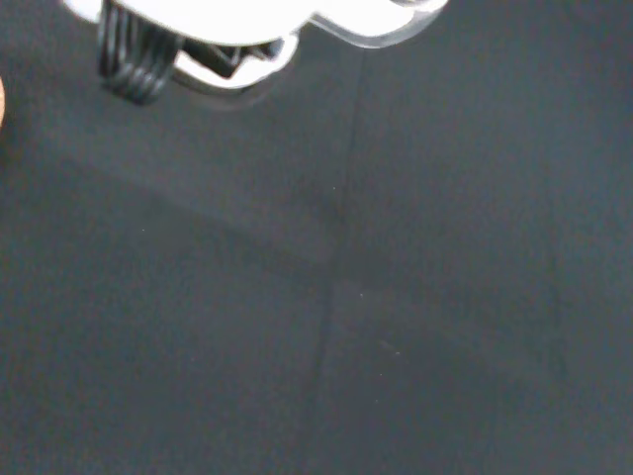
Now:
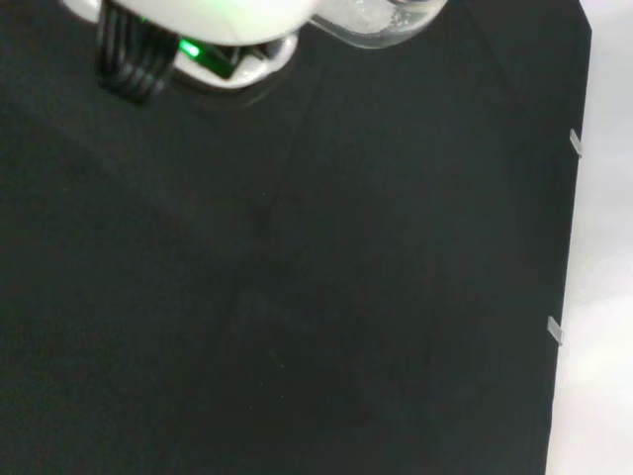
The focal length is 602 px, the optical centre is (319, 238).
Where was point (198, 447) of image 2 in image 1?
[332, 448]
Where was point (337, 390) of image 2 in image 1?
[464, 365]
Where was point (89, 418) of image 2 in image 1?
[218, 438]
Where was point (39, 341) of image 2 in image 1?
[153, 375]
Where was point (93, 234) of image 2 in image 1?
[178, 265]
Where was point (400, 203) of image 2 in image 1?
[480, 161]
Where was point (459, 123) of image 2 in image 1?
[525, 63]
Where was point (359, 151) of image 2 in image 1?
[422, 121]
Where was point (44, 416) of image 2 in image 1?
[175, 444]
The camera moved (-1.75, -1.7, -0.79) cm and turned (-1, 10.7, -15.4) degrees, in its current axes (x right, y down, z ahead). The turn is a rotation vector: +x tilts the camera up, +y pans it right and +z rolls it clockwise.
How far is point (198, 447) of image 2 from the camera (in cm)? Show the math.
In image 1: (332, 448)
Lens distortion: small
Corrected for the turn = (332, 448) rotated by (1, -10.7, 15.4) degrees = (164, 422)
Shift in x = 164 - 198 = -34 px
Pixels from centre = 164 - 319 = -155 px
Depth = (focal length * move right - pixels from centre * move ahead) / shift = (602 * (-1.75) - (-155) * (-0.79)) / (-34) = (-1053.5 - 122.45) / (-34) = -1175.95 / (-34) = 34.6 cm
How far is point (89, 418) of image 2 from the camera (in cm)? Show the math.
In image 1: (218, 438)
Lens distortion: small
Corrected for the turn = (218, 438) rotated by (1, -10.7, 15.4) degrees = (47, 387)
Shift in x = 47 - 89 = -42 px
Pixels from centre = 47 - 319 = -272 px
Depth = (focal length * move right - pixels from centre * move ahead) / shift = (602 * (-1.75) - (-272) * (-0.79)) / (-42) = (-1053.5 - 214.88) / (-42) = -1268.38 / (-42) = 30.2 cm
